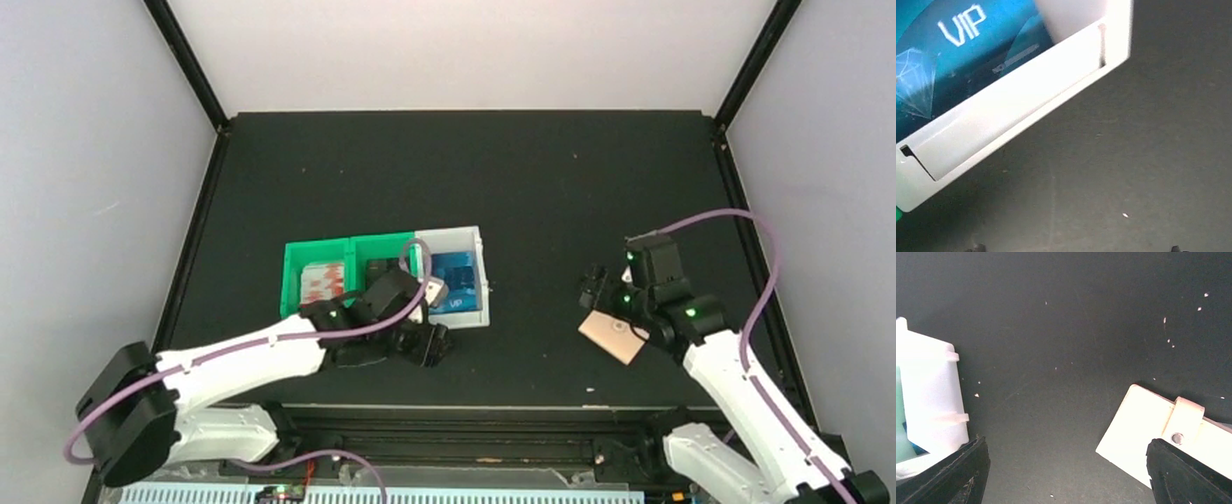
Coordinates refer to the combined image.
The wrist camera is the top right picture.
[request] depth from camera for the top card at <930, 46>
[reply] Around 0.149 metres
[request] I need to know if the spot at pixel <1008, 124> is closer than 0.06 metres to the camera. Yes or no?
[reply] No
